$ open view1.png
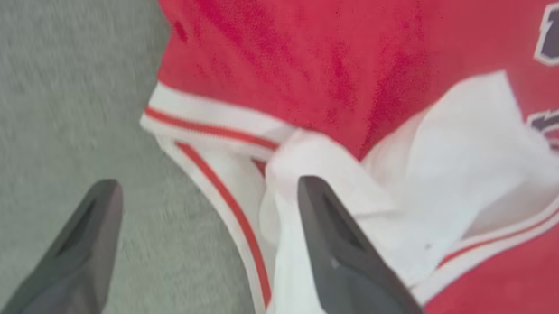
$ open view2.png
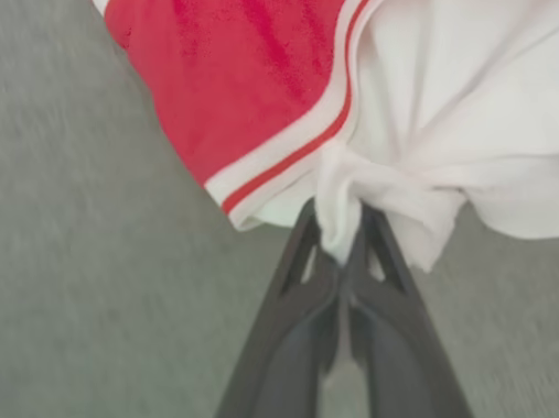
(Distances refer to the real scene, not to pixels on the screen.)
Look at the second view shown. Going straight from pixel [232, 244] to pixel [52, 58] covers 4.0 inches.
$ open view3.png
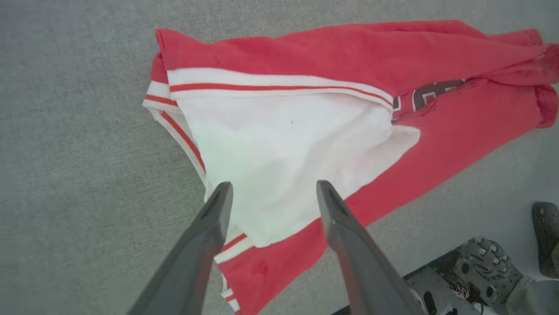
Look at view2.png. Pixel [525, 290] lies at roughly 6.8 inches from the camera.
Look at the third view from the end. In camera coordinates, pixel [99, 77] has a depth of 6.6 inches.
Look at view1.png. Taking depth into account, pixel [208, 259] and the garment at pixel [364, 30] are 4.4 inches apart.
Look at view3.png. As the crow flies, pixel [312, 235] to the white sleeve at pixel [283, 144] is 3.3 inches.
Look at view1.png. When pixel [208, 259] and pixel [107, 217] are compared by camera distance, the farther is pixel [208, 259].
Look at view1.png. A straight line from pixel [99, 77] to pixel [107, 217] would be 3.8 inches long.
